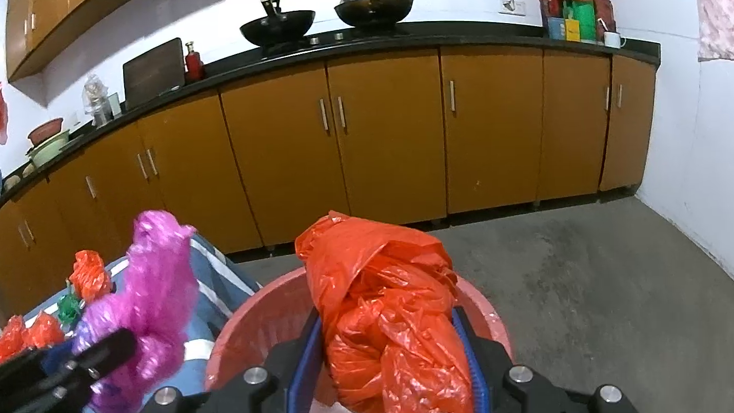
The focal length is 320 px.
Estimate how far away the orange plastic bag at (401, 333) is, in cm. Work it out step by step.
Physical span ~ 4.3 cm
Endpoints: (326, 355), (450, 320)
Span in the image = sqrt((450 - 326)**2 + (355 - 320)**2) = 129 px
Distance from the camera = focal length * physical span / span in the image = 320 * 4.3 / 129 = 10.7 cm
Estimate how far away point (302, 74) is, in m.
0.887
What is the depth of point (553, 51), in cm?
89.9
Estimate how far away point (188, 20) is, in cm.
107.4
